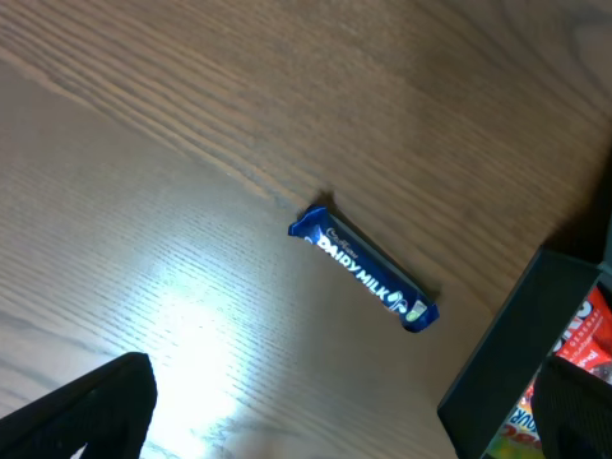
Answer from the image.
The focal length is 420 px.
Which one is farther, camera-wise: the spot at (592, 305) or the spot at (184, 385)?
Answer:
The spot at (184, 385) is the farther one.
quick q: the spot at (196, 88) under 45cm from the cam?
Answer:
yes
From the spot at (537, 151), how far is the spot at (196, 88)? Give it in centimetres. Round it.
Answer:
29cm
So how far is the spot at (184, 385) from the spot at (361, 392)? Give it in centimetres. Round it.
Answer:
Just about 16cm.
Depth estimate for the spot at (259, 283), please. Give it in centimetres. Round it.
Answer:
The spot at (259, 283) sits about 37cm away.
How far is the spot at (337, 381) away from the spot at (259, 283)? Give it in centimetres. Round it.
Answer:
I get 12cm.
please estimate depth for the spot at (337, 381)
Give it in centimetres. Round it.
Answer:
Approximately 38cm.
